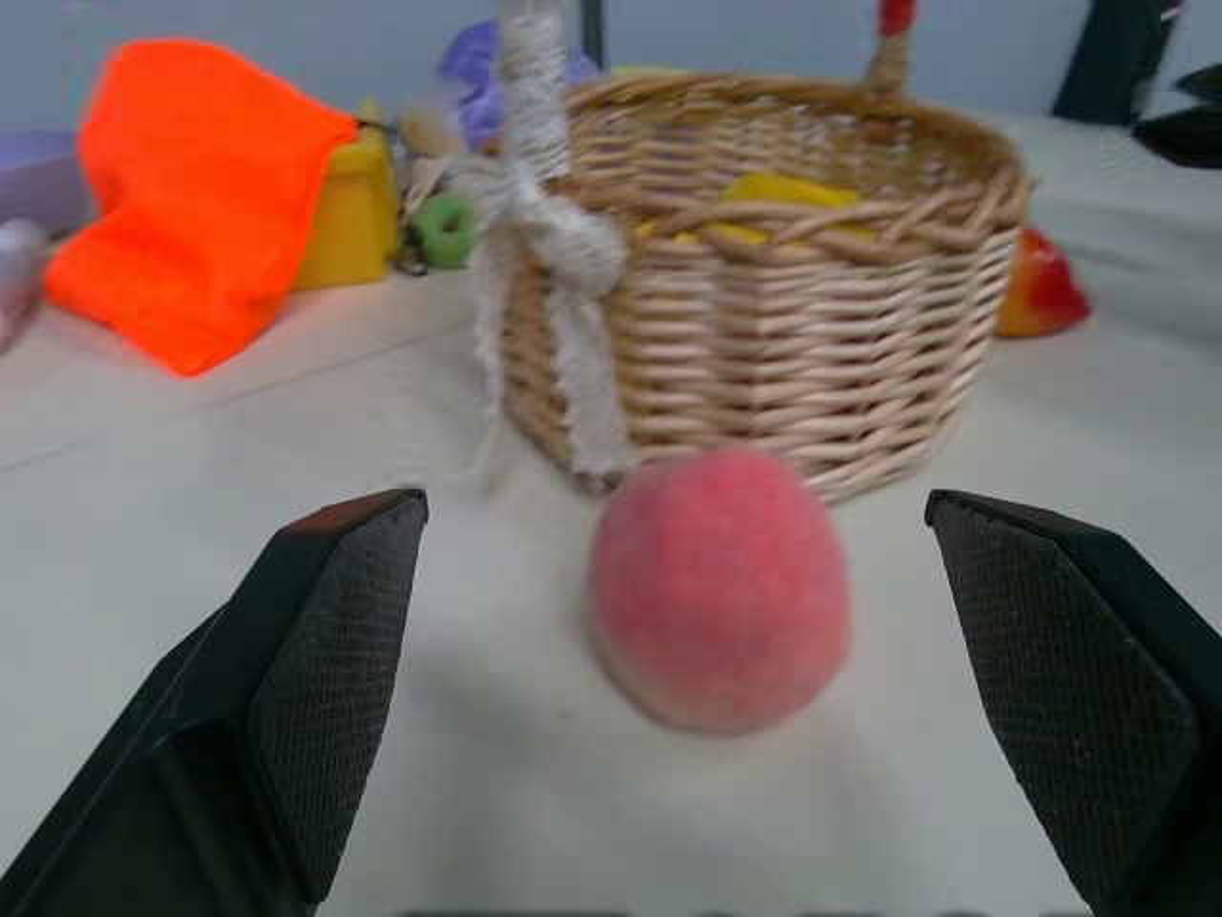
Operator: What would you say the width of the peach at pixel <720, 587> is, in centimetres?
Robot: 6.3 cm
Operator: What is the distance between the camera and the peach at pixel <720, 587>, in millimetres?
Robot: 161 mm
